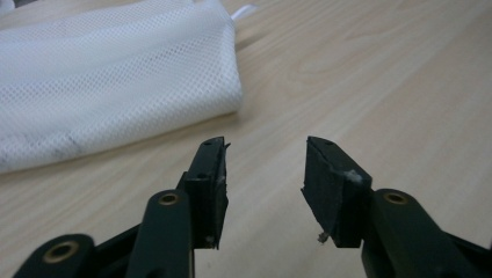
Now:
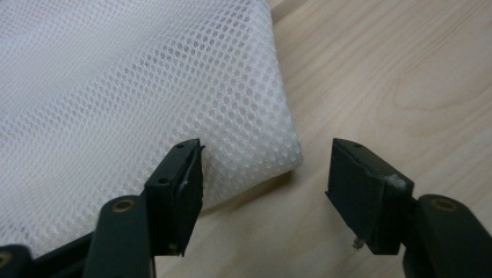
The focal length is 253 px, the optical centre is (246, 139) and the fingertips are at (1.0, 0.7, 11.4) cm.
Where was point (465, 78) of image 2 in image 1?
[334, 59]
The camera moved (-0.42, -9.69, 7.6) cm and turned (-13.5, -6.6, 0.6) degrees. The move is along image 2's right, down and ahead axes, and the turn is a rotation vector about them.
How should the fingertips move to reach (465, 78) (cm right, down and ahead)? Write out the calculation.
Match in image 1: (334, 59)
Lens distortion: small
Corrected for the turn = (334, 59) rotated by (13.5, 6.6, -0.6) degrees = (380, -21)
Shift in y = -21 - 78 = -99 px
Pixels from centre = -21 - 139 = -160 px
Depth = (focal length * move down - pixels from centre * move ahead) / shift = (253 * (-9.69) - (-160) * 7.6) / (-99) = (-2451.57 - (-1216)) / (-99) = -1235.57 / (-99) = 12.5 cm
Right of the camera: about 11.0 cm
Down from the camera: about -3.0 cm
From the fingertips = (right, down, depth) - fingertips = (11.0, -3.0, 12.5) - (1.0, 0.7, 11.4) = (10.0, -3.7, 1.1) cm
Between the fingers? no
